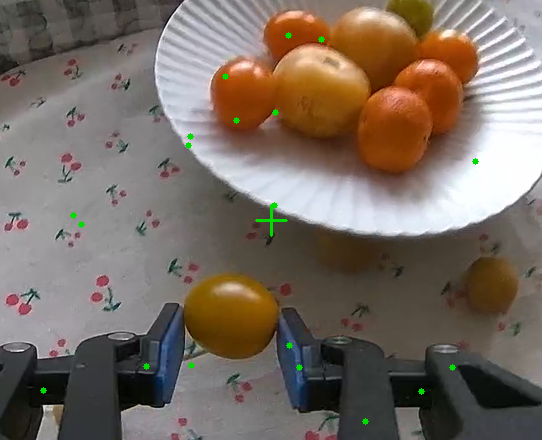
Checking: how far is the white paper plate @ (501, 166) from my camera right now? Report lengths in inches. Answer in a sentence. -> The depth at the white paper plate @ (501, 166) is 8.1 inches.
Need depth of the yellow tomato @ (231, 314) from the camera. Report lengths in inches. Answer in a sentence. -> From the viewpoint of this photo, the yellow tomato @ (231, 314) is 5.7 inches away.
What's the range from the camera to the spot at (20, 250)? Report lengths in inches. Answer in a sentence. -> From the viewpoint of this photo, the spot at (20, 250) is 8.4 inches away.
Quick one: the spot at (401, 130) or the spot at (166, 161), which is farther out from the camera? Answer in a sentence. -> Of the spot at (166, 161) and the spot at (401, 130), the camera is farther from the spot at (166, 161).
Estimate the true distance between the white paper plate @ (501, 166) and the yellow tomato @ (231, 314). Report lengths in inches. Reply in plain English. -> Straight-line distance, the white paper plate @ (501, 166) to the yellow tomato @ (231, 314): 5.7 inches.
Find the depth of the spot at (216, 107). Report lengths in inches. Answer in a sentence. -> The distance from the camera to the spot at (216, 107) is 8.2 inches.
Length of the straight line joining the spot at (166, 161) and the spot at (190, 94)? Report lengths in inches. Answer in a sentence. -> The distance separating the spot at (166, 161) and the spot at (190, 94) is roughly 1.6 inches.
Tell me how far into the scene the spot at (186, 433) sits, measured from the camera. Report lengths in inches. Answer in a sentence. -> The camera sees the spot at (186, 433) at a depth of 6.9 inches.
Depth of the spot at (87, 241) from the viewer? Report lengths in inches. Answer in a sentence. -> The image puts the spot at (87, 241) at a depth of 8.6 inches.
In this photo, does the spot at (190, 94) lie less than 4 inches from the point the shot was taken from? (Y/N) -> N
